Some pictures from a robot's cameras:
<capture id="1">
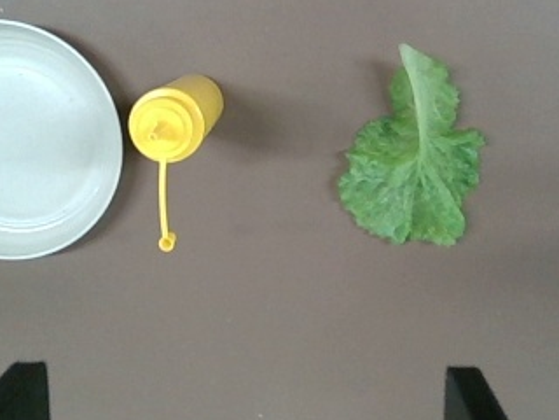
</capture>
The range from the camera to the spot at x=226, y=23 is 21 inches.
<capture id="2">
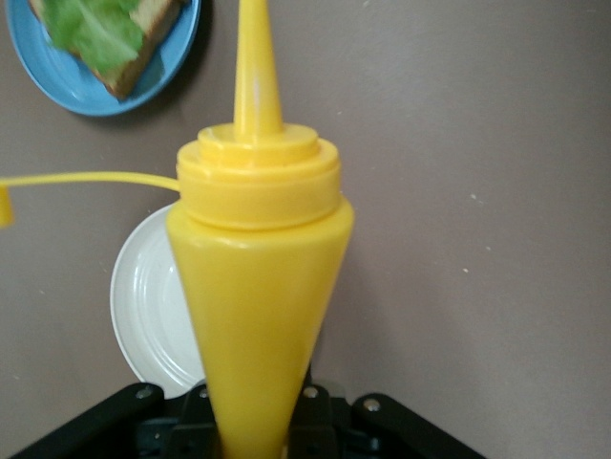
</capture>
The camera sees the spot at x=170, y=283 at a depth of 14 inches.
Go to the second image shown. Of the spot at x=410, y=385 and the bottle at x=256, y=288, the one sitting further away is the spot at x=410, y=385.
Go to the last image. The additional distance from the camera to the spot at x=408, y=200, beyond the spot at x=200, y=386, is 7 inches.
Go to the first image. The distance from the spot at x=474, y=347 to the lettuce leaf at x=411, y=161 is 7 inches.
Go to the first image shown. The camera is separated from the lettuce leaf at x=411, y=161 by 21 inches.
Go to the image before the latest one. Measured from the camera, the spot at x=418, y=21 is 21 inches away.
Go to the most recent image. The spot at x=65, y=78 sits 15 inches from the camera.
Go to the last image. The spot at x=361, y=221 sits 12 inches from the camera.
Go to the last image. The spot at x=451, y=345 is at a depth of 12 inches.
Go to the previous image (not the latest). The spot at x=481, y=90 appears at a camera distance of 22 inches.
